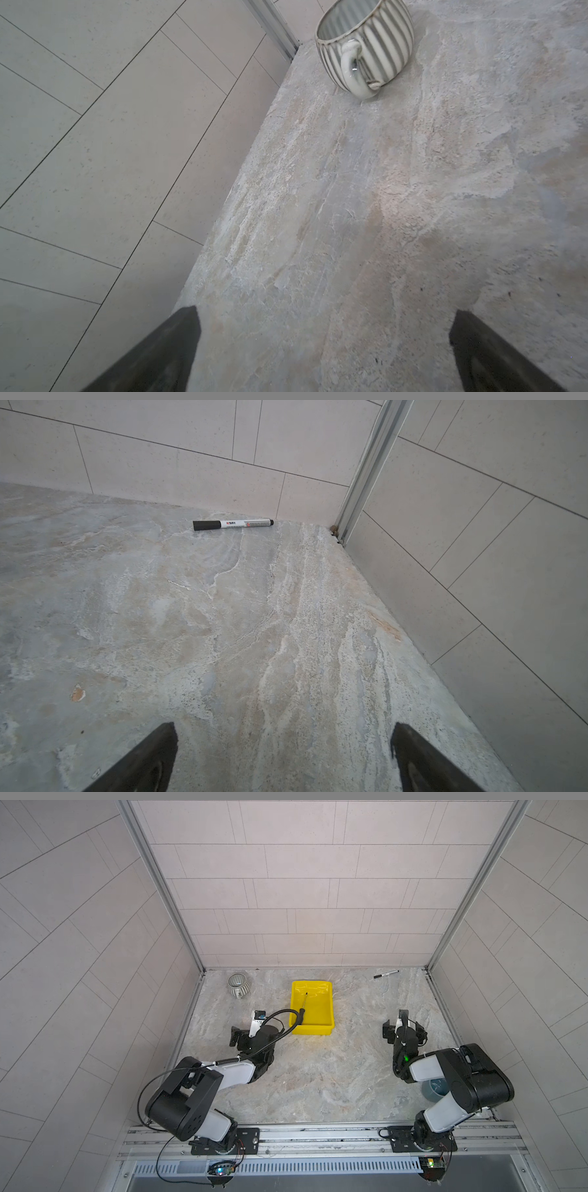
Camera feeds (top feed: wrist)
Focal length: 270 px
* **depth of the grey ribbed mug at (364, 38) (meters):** 0.250
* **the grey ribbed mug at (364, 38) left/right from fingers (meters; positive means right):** 0.035
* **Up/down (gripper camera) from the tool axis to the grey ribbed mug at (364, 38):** up
